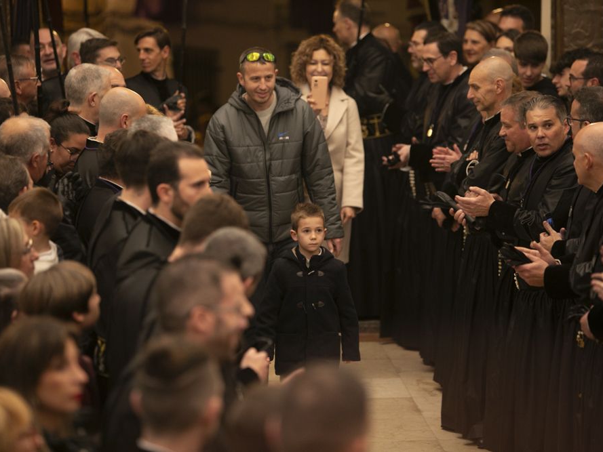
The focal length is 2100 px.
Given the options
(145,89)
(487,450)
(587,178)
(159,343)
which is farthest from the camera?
(145,89)

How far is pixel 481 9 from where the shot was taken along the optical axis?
21.9 metres

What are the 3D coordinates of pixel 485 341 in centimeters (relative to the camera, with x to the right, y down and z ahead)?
(104, 66, 1188)

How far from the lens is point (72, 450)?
547 centimetres

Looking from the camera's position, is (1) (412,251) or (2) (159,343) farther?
(1) (412,251)

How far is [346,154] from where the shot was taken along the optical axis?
15220mm

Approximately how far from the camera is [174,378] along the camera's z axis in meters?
5.07

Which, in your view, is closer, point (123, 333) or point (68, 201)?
point (123, 333)

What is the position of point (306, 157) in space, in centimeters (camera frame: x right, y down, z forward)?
(3, -43, 1320)

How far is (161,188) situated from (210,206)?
0.76 metres

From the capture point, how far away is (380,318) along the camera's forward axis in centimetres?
1681

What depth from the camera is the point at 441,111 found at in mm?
14869

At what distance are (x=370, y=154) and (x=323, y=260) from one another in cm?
521

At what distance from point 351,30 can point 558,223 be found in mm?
7135

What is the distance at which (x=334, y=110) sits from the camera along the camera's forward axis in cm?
1511

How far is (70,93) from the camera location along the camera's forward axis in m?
11.8

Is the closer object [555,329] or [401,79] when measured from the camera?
[555,329]

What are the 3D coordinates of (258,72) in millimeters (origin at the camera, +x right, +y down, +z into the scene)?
(-262, -924, 12667)

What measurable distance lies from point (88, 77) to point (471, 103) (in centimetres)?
348

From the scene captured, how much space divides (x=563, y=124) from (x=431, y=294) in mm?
4458

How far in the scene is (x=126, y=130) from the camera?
9.78 m

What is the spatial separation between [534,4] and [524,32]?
7.53 metres

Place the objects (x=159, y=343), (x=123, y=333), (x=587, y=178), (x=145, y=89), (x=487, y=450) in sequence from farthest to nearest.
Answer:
(x=145, y=89)
(x=487, y=450)
(x=587, y=178)
(x=123, y=333)
(x=159, y=343)
